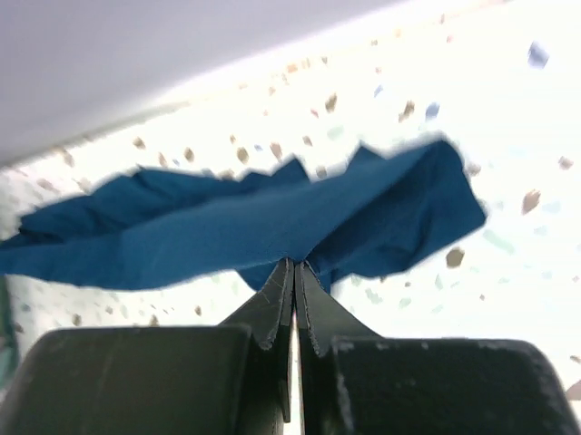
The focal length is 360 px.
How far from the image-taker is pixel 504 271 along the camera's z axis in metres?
0.31

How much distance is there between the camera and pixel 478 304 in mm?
320

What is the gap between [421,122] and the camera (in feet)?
1.07

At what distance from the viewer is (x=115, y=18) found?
0.28 metres

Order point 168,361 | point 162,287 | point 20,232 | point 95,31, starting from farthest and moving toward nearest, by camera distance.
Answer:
point 20,232 → point 162,287 → point 95,31 → point 168,361

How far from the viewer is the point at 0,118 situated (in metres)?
0.43

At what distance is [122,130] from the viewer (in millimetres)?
451

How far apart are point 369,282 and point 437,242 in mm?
75

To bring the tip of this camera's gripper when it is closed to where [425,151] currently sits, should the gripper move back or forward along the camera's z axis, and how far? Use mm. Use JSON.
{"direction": "forward", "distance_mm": 163}

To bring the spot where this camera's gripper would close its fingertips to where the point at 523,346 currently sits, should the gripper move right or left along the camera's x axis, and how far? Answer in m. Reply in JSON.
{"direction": "right", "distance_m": 0.022}

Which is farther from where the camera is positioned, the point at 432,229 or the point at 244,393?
the point at 432,229

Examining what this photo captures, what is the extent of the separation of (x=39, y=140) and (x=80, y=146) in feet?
0.25

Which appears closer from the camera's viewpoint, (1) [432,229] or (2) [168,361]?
(2) [168,361]

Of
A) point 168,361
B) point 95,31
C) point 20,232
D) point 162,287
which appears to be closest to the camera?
point 168,361

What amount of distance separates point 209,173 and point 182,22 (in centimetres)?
15.7

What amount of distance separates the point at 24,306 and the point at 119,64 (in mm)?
421

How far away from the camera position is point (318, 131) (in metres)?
0.36

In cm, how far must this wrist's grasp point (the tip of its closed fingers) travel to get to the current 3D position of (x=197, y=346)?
11.7

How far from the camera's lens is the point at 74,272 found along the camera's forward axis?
17.60 inches

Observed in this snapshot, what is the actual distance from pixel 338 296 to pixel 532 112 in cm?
23.9

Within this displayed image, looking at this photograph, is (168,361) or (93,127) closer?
(168,361)

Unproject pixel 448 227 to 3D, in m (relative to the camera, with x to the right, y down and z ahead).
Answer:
(0.135, 0.004, 0.318)

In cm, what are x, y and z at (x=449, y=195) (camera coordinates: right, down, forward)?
(13.5, -2.5, 31.6)

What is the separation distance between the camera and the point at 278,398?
0.186 feet

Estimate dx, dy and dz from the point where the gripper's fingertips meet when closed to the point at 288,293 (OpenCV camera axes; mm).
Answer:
(-1, 3, -44)

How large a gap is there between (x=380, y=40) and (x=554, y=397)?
1.184ft

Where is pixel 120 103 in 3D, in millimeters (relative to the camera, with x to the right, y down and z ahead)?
(-220, -148, 439)
